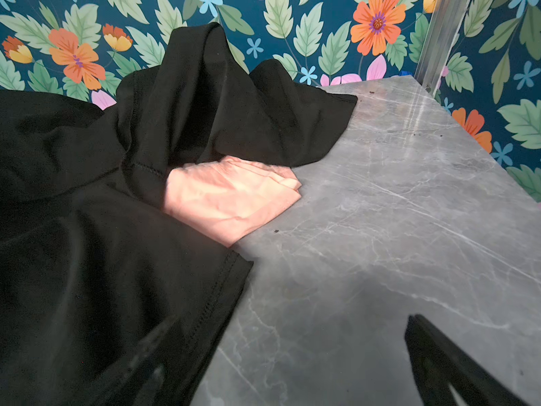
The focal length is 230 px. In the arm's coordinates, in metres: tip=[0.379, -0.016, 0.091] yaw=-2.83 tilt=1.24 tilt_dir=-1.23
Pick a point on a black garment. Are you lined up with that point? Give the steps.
Black garment: at (80, 272)
Where the gripper would land if it went straight down: (301, 363)
Error right in the image ≈ -0.149 m
Error up in the image ≈ 0.045 m
Image right, in the arm's axes = (cos(yaw), sin(yaw)) = (cos(-2.83), sin(-2.83)) = (-0.952, -0.307)
Image up, in the arm's axes = (-sin(yaw), cos(yaw)) = (0.307, -0.952)
Move = error right * image right + error up * image up = -0.149 * (-0.952, -0.307) + 0.045 * (0.307, -0.952) = (0.156, 0.003) m
Target = tip + move = (0.379, -0.016) + (0.156, 0.003) = (0.535, -0.013) m
Distance to move = sqrt(0.156^2 + 0.003^2) = 0.156 m
Lined up (within 0.02 m)? 0.156 >= 0.02, so no
